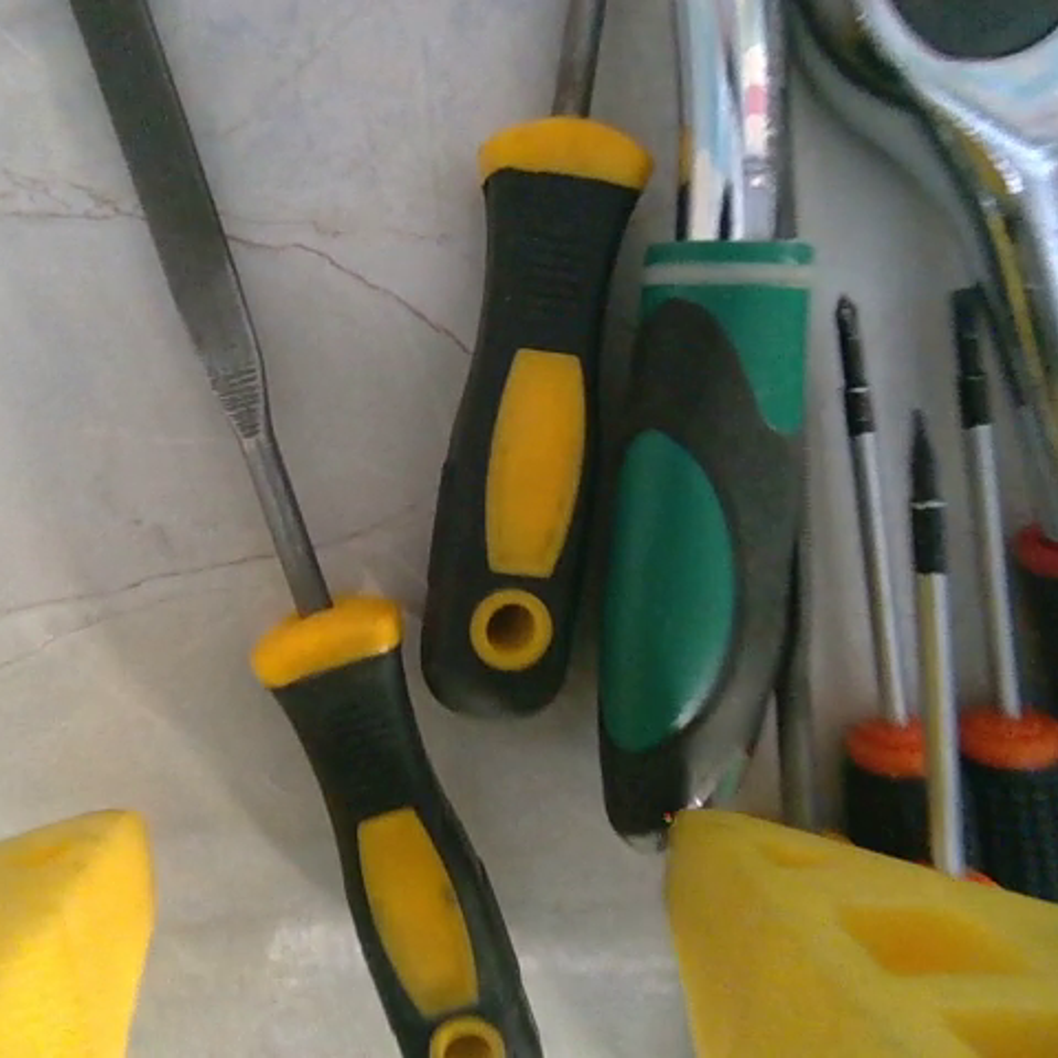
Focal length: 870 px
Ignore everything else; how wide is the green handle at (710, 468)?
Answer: 1.7 centimetres
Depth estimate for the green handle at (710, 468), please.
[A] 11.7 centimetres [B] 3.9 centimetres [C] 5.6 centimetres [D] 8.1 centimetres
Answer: D
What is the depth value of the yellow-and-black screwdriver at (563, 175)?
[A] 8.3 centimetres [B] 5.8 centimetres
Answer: A
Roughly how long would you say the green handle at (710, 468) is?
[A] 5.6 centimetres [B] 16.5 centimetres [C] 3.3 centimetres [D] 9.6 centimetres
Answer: A
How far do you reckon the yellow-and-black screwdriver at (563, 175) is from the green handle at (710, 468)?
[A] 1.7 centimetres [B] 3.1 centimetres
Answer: B
